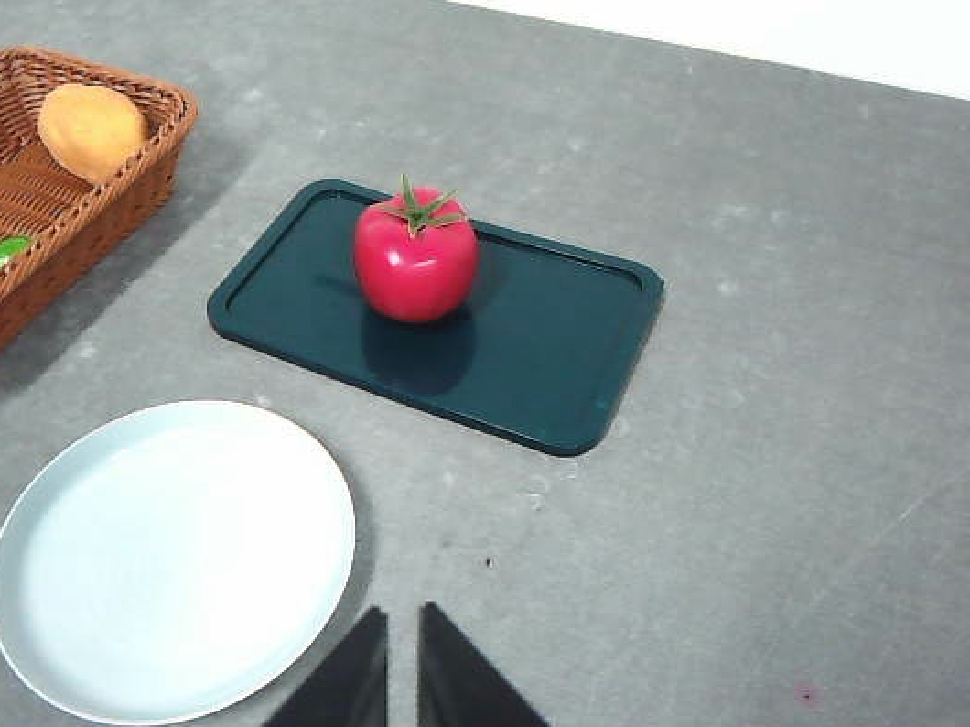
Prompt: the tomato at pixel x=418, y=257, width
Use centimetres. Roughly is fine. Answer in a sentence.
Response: The real-world width of the tomato at pixel x=418, y=257 is close to 7 cm.

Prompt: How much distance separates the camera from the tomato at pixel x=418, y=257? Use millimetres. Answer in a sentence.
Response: Relative to the camera, the tomato at pixel x=418, y=257 sits at a depth of 471 mm.

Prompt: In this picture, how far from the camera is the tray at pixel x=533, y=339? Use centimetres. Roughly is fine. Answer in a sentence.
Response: From the lens, the tray at pixel x=533, y=339 is about 51 cm away.

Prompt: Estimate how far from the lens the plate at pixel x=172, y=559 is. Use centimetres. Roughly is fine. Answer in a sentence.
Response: The plate at pixel x=172, y=559 sits 43 cm from the camera.

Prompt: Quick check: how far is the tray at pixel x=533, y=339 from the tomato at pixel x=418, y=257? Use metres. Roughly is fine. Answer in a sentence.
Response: A straight line from the tray at pixel x=533, y=339 to the tomato at pixel x=418, y=257 would be 0.09 m long.

